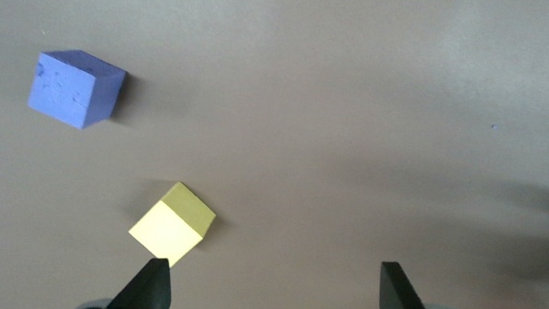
Would pulling the purple block at (77, 86) toward the yellow foam cube at (177, 223) mean dragging it to the left in the image?
Answer:
No
A robot computes the horizontal offset from the purple block at (77, 86) to the yellow foam cube at (177, 223) in image pixels, with x increasing rightward. Is that offset positive or negative?
Answer:
Positive
Viewing this photo on a small screen that starts at the top and scrolls down, which of the yellow foam cube at (177, 223) or the purple block at (77, 86) comes into view first?
Answer:
The purple block
